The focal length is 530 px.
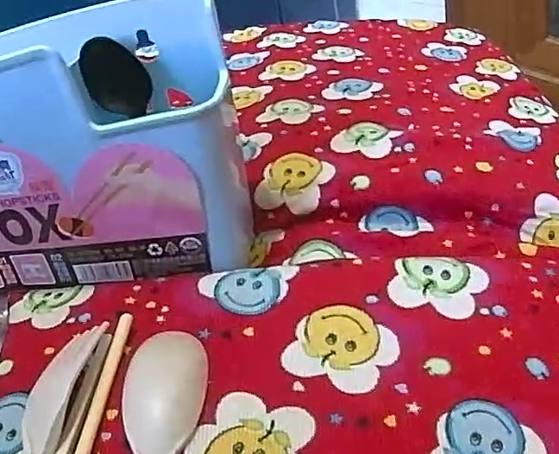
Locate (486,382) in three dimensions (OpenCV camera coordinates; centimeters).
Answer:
(7.1, 4.7, 16.1)

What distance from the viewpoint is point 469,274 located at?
200mm

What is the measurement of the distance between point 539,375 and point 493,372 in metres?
0.018

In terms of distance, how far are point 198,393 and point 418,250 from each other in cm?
12.0

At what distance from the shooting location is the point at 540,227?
24.8 cm

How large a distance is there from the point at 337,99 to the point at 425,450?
0.786 feet

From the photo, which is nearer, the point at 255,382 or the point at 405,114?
the point at 255,382

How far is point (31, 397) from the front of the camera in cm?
16.5

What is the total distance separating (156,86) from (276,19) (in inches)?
45.20

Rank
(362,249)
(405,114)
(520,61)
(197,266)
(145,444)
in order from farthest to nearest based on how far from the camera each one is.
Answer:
1. (520,61)
2. (405,114)
3. (362,249)
4. (197,266)
5. (145,444)

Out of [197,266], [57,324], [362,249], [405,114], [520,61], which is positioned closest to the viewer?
[57,324]

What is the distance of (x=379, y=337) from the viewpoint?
0.182 meters

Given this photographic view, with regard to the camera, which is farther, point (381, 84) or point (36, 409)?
point (381, 84)

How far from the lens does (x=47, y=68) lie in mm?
167

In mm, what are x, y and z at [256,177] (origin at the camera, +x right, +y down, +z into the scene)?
(-11, -25, 270)

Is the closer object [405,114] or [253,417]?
[253,417]

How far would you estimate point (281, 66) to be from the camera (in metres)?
0.393

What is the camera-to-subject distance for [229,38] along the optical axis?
46.7cm

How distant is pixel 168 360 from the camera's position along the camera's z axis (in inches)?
6.75

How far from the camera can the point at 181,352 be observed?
17.5 cm

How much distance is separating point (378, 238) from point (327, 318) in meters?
0.066

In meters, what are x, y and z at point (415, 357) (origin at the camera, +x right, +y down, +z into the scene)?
(0.047, 0.042, 0.173)

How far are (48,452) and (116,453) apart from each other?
2.2 cm
